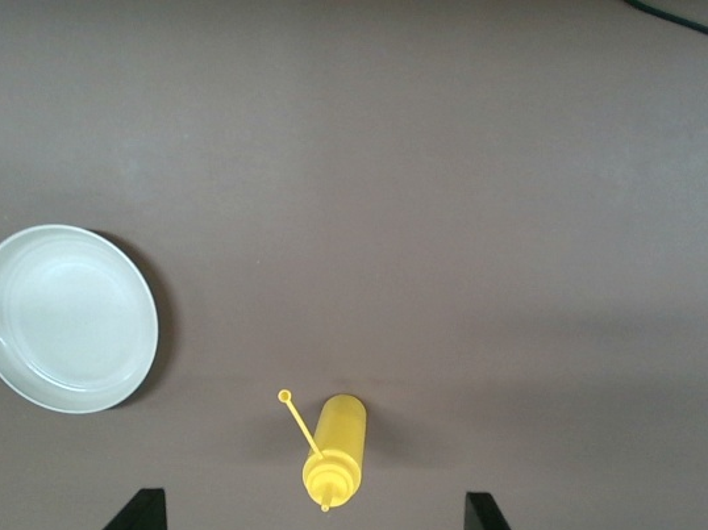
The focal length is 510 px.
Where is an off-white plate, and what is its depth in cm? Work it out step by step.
Position in the image: (65, 314)
Opposite edges: (65, 225), (65, 412)
Size in the image = 412 - 225 = 187 px
Physical size ≈ 19.9 cm
Distance = focal length · physical size / size in the image = 510 · 19.9 / 187 = 54.3 cm
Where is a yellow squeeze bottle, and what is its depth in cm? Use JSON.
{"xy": [333, 463], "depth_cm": 39.8}
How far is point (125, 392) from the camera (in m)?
0.531
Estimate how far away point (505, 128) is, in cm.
47.7
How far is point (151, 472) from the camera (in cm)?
57.6
